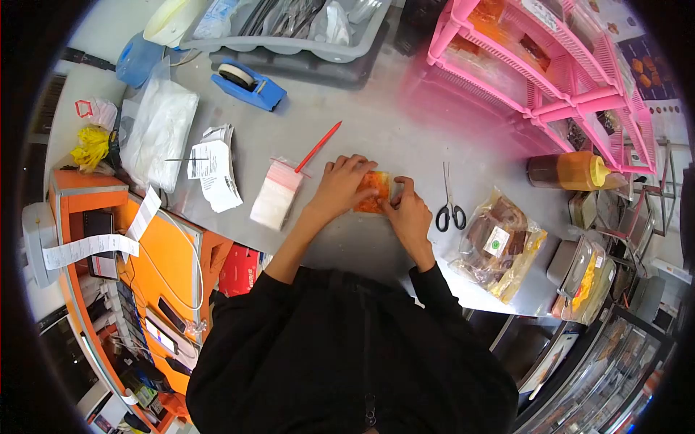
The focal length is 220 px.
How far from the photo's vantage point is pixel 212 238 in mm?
498

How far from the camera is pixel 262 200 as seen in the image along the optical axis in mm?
424

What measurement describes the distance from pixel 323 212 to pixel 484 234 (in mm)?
343

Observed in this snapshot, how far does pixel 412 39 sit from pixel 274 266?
61.7 centimetres

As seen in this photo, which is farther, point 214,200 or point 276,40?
point 214,200

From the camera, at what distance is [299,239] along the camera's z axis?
332mm

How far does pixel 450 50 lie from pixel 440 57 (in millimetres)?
98

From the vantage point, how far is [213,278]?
53.6 centimetres

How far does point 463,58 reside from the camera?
15.36 inches

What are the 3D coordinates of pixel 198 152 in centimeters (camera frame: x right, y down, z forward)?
(-36.6, -14.9, 38.5)

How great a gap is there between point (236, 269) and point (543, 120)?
127.8 centimetres

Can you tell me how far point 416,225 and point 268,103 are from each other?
0.378m

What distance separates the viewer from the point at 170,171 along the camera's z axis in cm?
37.4

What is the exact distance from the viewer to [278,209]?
0.426 m

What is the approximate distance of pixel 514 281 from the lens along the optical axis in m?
0.469

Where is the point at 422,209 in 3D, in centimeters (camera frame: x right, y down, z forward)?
(10.9, -1.6, 38.2)

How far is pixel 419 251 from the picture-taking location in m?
0.363

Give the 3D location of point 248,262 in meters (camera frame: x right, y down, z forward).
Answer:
(-0.521, 0.205, 0.918)

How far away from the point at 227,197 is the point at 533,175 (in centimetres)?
71.1
